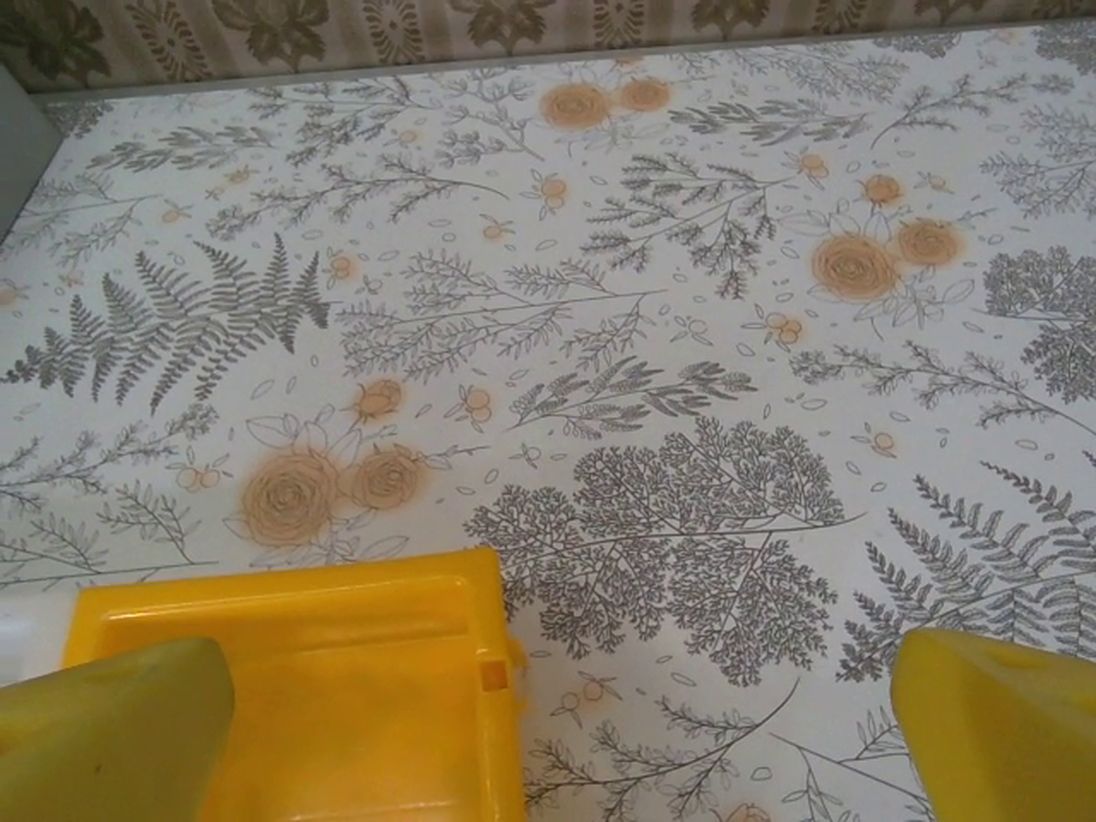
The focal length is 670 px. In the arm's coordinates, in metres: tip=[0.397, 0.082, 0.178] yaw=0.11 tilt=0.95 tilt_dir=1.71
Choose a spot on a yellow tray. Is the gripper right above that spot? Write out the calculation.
Yellow tray: at (374, 672)
Spot straight below the gripper: (583, 737)
Gap right in the picture: about -0.076 m
Gap up in the picture: about 0.023 m
Picture right, in the arm's axes = (cos(yaw), sin(yaw)) = (cos(0.11), sin(0.11)) = (0.994, 0.110)
Picture up, in the arm's axes = (-sin(yaw), cos(yaw)) = (-0.110, 0.994)
Move = gap right * picture right + gap up * picture up = -0.076 * (0.994, 0.110) + 0.023 * (-0.110, 0.994) = (-0.078, 0.015) m
Goal = tip + move = (0.397, 0.082) + (-0.078, 0.015) = (0.319, 0.097) m
Length of the move = sqrt((-0.078)^2 + 0.015^2) = 0.079 m
Lined up (within 0.02 m)? 0.079 >= 0.02, so no
